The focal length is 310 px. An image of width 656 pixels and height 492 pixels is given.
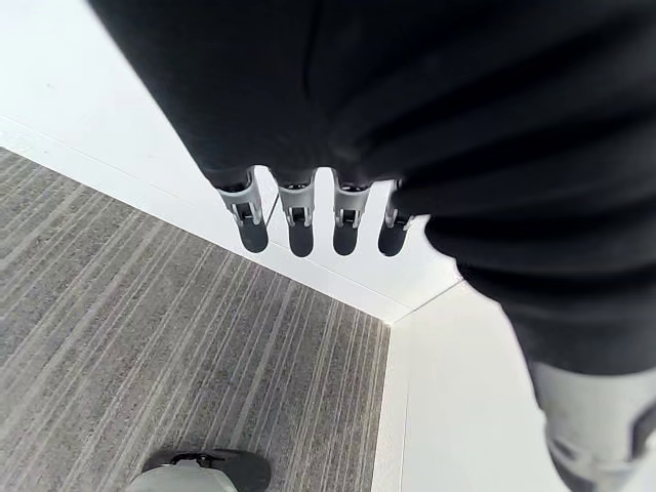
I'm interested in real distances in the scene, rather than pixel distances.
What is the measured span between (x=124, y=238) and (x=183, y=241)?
103mm

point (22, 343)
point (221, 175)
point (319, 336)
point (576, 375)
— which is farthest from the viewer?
point (319, 336)

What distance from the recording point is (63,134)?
0.532 meters

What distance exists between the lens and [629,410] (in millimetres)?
67

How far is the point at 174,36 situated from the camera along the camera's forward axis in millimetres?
51

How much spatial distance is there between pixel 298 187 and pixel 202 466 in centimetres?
48.7

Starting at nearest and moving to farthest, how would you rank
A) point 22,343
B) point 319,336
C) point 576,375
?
point 576,375 < point 22,343 < point 319,336

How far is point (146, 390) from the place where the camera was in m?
0.496

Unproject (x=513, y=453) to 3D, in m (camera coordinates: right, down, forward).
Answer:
(0.213, 0.237, 0.368)

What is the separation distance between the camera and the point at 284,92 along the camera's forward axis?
2.42 inches

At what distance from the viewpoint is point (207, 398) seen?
52.7 centimetres

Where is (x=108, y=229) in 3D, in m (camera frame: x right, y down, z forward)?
(-0.434, -0.048, 0.599)

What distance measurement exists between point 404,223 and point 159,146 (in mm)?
528

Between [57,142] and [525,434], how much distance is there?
842 millimetres

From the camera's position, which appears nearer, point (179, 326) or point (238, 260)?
point (179, 326)

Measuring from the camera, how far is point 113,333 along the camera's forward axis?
1.697 ft

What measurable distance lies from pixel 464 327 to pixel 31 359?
0.672 meters

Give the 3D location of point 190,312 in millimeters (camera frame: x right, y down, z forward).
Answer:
(-271, 108, 586)

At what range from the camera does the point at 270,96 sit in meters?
0.063

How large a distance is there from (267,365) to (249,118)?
58.9cm

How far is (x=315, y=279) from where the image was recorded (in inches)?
28.17

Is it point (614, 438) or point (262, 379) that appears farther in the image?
point (262, 379)
